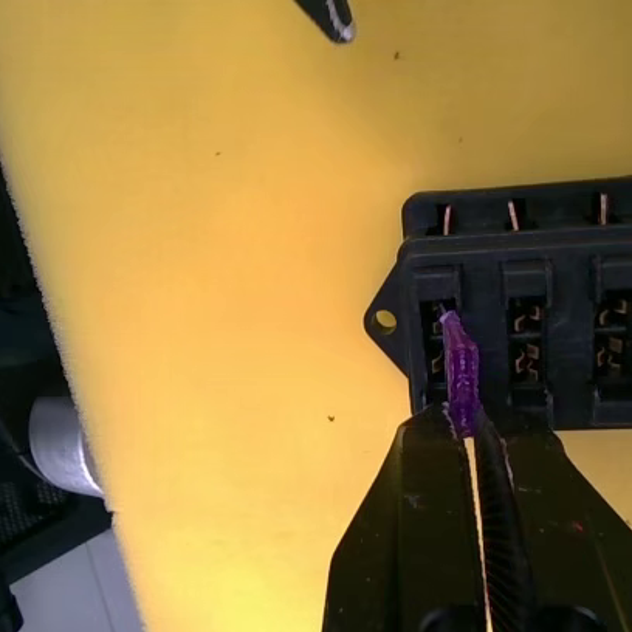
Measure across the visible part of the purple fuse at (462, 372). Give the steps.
True size ≈ 2.1 cm
Opposite edges: (456, 312), (469, 435)
Size in pixels = √((469 − 456)² + (435 − 312)²) = 124 px
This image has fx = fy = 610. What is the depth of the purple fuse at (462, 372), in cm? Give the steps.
Depth = focal length × true size ÷ size in pixels = 610 × 2.1 ÷ 124 = 10.3 cm
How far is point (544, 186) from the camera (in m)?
0.11
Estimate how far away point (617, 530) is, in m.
0.07
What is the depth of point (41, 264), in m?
0.14
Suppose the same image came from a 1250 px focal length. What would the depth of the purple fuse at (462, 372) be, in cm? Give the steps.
Depth = focal length × true size ÷ size in pixels = 1250 × 2.1 ÷ 124 = 21.2 cm
